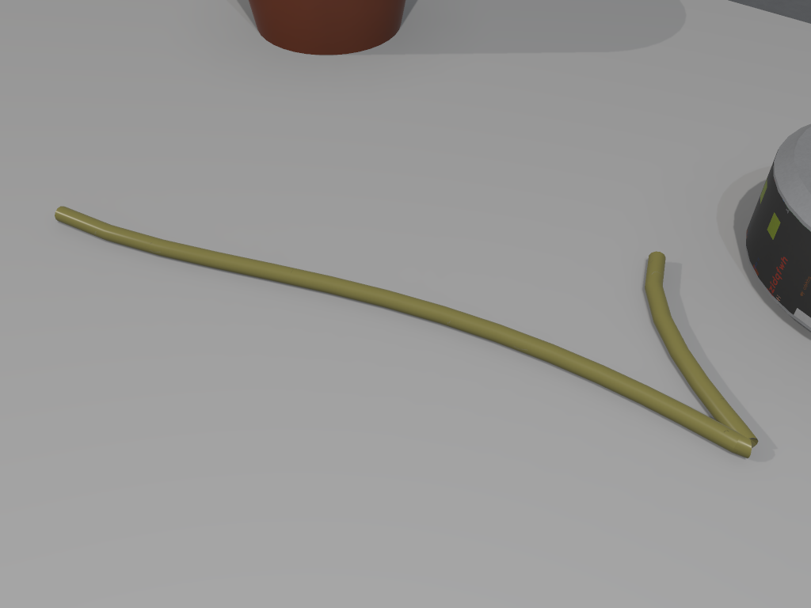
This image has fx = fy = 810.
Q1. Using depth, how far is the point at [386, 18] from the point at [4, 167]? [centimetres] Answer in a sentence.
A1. The direct distance between the point at [386, 18] and the point at [4, 167] works out to 16.1 cm.

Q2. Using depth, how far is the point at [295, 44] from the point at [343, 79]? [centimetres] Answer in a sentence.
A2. The direct distance between the point at [295, 44] and the point at [343, 79] works out to 3.0 cm.

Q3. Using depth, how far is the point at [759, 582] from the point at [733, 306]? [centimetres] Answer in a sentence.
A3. The direct distance between the point at [759, 582] and the point at [733, 306] works out to 8.6 cm.

